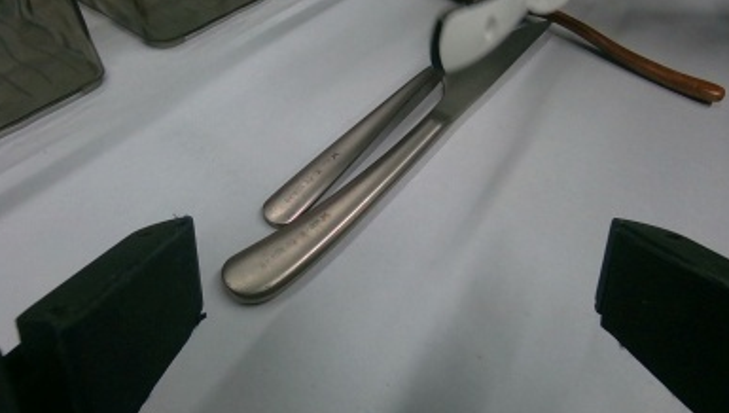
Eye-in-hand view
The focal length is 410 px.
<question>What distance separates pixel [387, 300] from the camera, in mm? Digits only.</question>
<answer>131</answer>
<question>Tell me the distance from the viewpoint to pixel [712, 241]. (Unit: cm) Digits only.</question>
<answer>16.6</answer>
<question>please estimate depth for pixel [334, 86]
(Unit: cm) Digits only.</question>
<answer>19.1</answer>
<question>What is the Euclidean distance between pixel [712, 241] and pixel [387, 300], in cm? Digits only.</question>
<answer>14.0</answer>
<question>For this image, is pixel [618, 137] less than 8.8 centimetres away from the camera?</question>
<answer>No</answer>
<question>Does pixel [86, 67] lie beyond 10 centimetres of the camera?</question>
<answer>Yes</answer>
